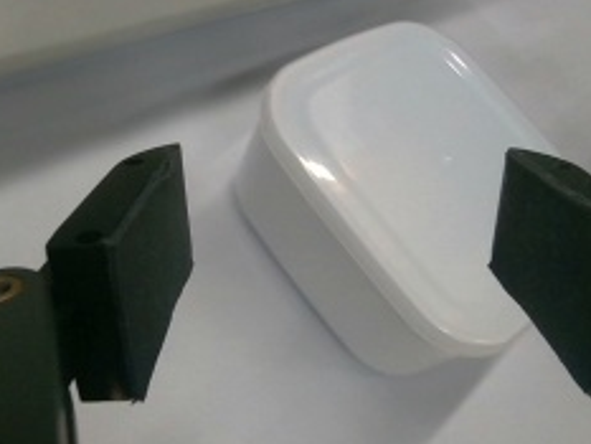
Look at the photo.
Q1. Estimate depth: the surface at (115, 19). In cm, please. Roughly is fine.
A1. Depth: 24 cm.

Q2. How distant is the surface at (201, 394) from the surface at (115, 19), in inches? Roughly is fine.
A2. Straight line: 6 in.

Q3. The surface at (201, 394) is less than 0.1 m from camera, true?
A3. no

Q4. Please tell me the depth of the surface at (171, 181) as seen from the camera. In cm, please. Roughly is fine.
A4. It's about 10 cm away.

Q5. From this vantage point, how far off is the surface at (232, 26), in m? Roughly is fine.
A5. 0.28 m or so.

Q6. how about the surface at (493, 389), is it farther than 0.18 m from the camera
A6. yes

